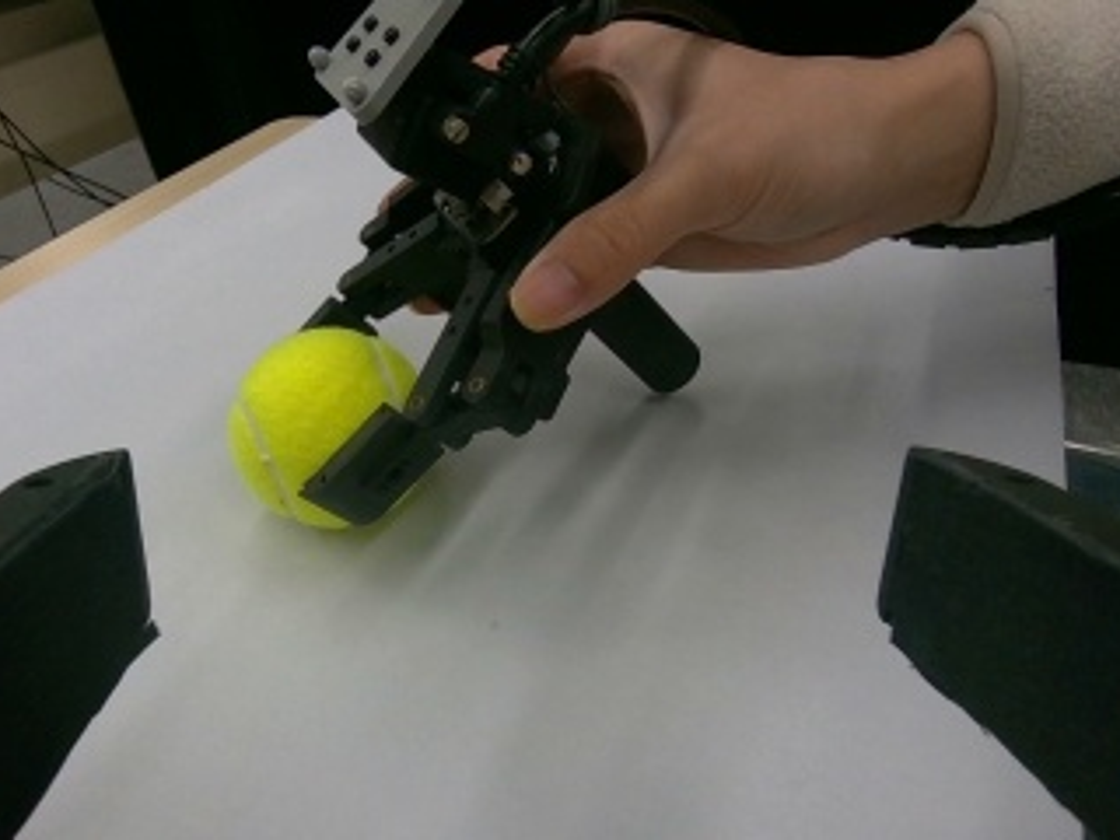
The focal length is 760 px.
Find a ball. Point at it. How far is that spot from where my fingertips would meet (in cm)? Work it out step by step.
Where the fingertips would meet: at (516, 470), depth ≈ 11.4 cm
Ball: at (306, 411), depth ≈ 23.3 cm
Ahead = object depth − fingertip depth = 23.3 − 11.4 = 11.9 cm
Right of the fingertips ≈ -5.4 cm
Down from the fingertips ≈ -1.0 cm
Distance = √(ahead² + right² + down²) = √(11.9² + (-5.4)² + (-1.0)²) = 13.1 cm
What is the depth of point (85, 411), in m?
0.345
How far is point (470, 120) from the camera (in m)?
0.197
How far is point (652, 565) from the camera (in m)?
0.245
